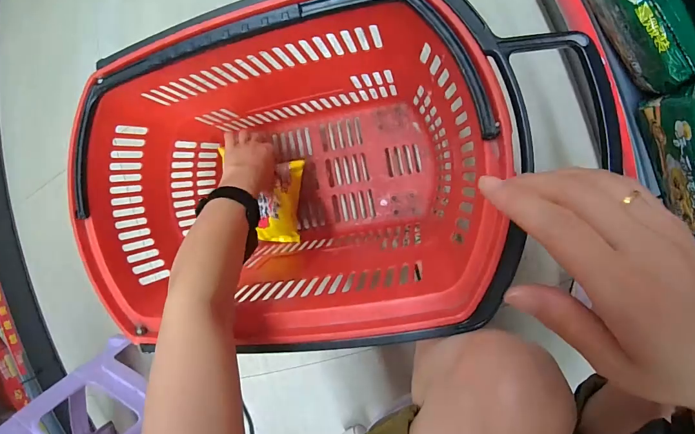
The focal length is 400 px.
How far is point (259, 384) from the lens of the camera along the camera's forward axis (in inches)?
29.24

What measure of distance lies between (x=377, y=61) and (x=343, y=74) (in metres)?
0.050

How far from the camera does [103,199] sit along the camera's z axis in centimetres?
42.9

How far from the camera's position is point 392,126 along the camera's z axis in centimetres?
62.6

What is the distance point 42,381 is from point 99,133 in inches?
31.26

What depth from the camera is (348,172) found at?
2.128 feet

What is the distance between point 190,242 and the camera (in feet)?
1.126

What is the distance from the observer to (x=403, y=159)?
2.061 ft

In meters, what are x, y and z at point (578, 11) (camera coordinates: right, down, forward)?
(0.318, -0.282, 0.426)

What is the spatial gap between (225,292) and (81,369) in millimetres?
612

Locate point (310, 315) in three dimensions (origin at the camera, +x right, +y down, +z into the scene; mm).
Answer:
(-35, 94, 371)

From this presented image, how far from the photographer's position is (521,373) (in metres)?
0.236

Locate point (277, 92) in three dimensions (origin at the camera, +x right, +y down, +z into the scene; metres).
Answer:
(-0.092, -0.160, 0.492)

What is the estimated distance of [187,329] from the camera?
27.8 cm

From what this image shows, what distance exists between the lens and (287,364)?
28.83 inches
